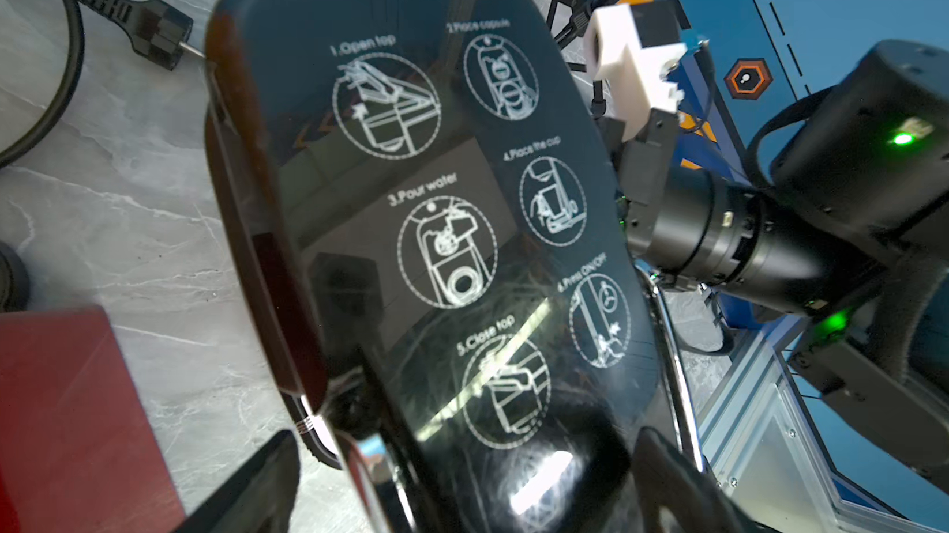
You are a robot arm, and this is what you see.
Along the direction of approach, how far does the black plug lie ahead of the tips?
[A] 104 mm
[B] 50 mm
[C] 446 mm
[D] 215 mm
D
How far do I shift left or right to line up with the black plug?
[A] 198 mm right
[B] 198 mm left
B
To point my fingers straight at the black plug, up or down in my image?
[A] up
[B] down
A
